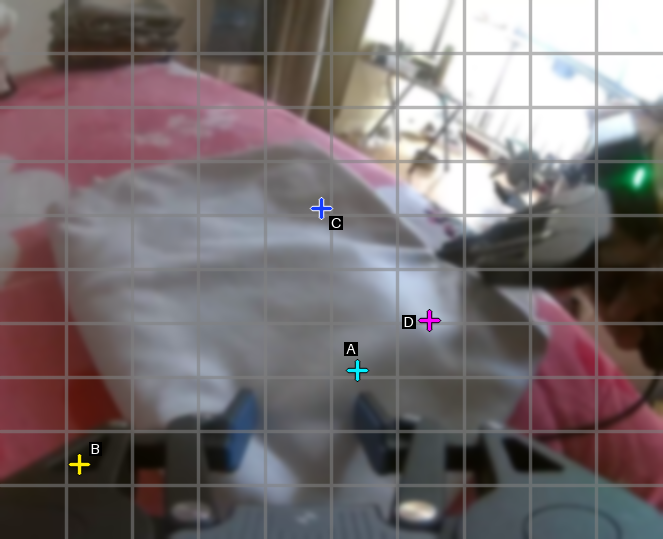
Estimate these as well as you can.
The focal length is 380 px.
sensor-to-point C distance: 0.29 meters.
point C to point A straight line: 0.15 meters.
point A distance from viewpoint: 0.17 meters.
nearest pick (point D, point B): Point B.
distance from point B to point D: 0.18 meters.
